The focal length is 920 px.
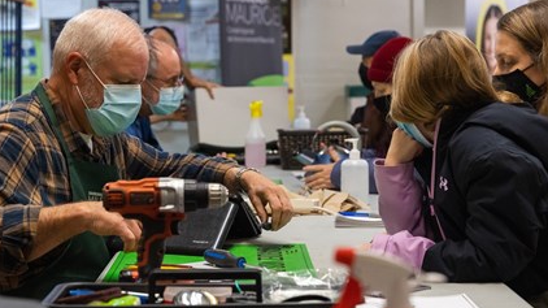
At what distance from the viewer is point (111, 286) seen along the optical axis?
142 cm

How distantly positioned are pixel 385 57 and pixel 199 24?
2.70m

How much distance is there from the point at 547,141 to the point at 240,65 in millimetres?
4361

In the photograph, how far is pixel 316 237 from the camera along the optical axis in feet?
7.70

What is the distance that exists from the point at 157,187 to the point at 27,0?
16.6 ft

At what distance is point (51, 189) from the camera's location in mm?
2030

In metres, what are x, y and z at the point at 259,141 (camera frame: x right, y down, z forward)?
(-0.07, -0.06, 4.04)

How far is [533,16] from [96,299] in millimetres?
1392

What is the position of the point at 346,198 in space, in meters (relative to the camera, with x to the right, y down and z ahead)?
(0.23, 0.14, 2.89)

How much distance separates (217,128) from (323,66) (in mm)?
1919

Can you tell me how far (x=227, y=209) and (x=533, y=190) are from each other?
89 centimetres

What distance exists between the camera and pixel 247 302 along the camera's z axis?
1345 millimetres

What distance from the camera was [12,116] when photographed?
200 centimetres

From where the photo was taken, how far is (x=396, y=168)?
217 centimetres

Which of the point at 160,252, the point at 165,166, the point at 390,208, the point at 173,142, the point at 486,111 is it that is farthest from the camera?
the point at 173,142

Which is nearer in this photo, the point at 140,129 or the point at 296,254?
the point at 296,254

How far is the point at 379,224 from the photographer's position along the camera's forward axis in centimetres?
255

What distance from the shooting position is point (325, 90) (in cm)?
660

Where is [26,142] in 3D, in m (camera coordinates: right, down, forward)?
(-0.53, -0.03, 1.97)

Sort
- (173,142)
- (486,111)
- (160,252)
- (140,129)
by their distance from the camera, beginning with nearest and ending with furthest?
(160,252) → (486,111) → (140,129) → (173,142)

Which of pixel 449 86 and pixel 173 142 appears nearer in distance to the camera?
pixel 449 86

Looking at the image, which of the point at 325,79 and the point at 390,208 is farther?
the point at 325,79

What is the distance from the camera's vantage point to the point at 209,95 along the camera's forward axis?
16.0 ft
